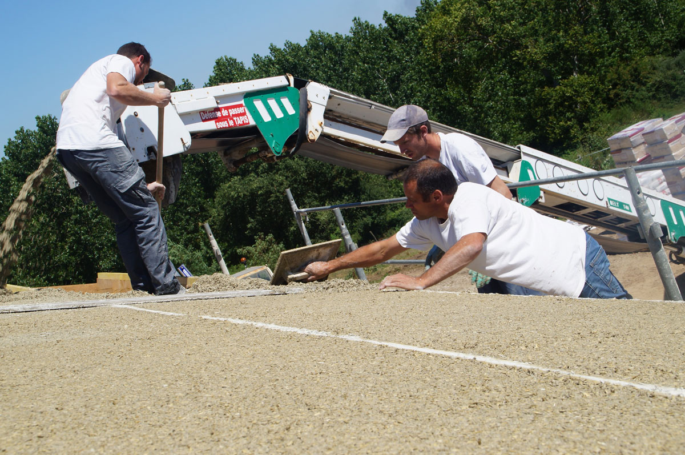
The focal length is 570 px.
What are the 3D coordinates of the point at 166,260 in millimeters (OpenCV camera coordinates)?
(-1409, 261, 4590)

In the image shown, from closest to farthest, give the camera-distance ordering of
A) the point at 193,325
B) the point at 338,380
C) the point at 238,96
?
1. the point at 338,380
2. the point at 193,325
3. the point at 238,96

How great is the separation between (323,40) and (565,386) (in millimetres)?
37772

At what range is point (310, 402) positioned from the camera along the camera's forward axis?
1.72 m

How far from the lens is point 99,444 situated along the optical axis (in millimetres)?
1458

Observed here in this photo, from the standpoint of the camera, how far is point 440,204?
3.39 m

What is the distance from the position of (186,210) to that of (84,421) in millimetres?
27324

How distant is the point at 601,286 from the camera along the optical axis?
3580 millimetres

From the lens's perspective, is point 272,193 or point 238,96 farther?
point 272,193

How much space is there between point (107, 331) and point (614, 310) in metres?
2.66

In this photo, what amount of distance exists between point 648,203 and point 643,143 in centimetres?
393

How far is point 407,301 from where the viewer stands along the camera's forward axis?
3.78 metres

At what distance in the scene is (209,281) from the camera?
536 cm

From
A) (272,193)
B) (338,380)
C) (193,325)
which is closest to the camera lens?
(338,380)

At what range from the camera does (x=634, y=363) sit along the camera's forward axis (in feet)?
6.61

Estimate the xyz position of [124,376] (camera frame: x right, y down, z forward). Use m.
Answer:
(-0.80, 0.54, 2.09)

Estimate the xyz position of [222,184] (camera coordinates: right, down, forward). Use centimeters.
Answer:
(-627, -227, 2995)

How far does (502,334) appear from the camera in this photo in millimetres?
2580

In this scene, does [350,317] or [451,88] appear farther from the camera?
[451,88]

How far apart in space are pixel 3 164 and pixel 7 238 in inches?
1449

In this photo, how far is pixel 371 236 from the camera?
28.7m

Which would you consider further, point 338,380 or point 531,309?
point 531,309

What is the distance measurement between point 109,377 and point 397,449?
120cm
